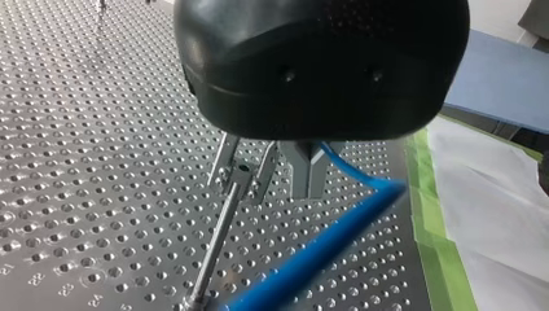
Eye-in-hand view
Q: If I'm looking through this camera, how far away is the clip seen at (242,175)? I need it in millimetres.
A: That's 214 millimetres.
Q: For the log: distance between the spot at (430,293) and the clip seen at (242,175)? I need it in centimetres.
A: Somewhere around 24.6 centimetres.
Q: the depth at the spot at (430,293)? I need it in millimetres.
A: Roughly 364 millimetres from the viewpoint.
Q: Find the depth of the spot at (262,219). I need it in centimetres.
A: Looks like 37.1 centimetres.
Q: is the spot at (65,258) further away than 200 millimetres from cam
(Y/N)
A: Y
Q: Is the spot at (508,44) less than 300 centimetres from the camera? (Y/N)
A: Y
